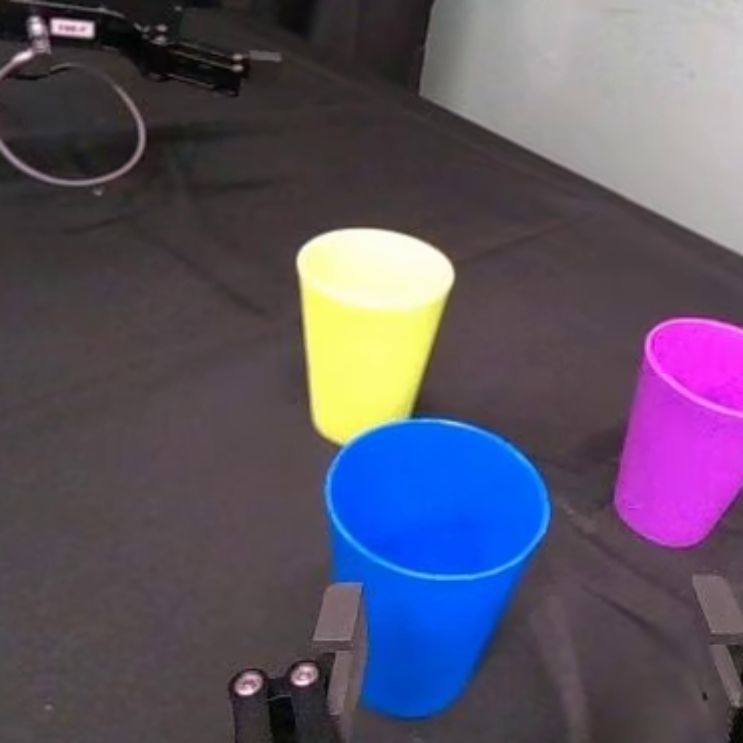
Operator: From the camera's point of view, is the blue cup seen at column 438, row 507 or the small white label seen at column 63, row 29 farther away?
Robot: the small white label
Operator: To grasp the blue cup seen at column 438, row 507, what opening width is needed?
Robot: approximately 5.5 cm
Operator: Before I go further, how long is the blue cup seen at column 438, row 507?
Robot: approximately 8.9 cm
Operator: How far into the scene is the purple cup seen at column 711, row 456, counting from the camera?
Robot: approximately 29.6 cm
Operator: The yellow-green cup seen at column 376, row 286 is how far from the purple cup seen at column 711, row 456?
Robot: approximately 16.1 cm
Operator: Tell me the distance from the camera to the yellow-green cup seen at column 376, row 286.
Robot: approximately 35.5 cm
Operator: In three-dimensional space, how far apart are the small white label seen at column 63, row 29 and the blue cup seen at column 438, row 507?
Robot: approximately 34.8 cm
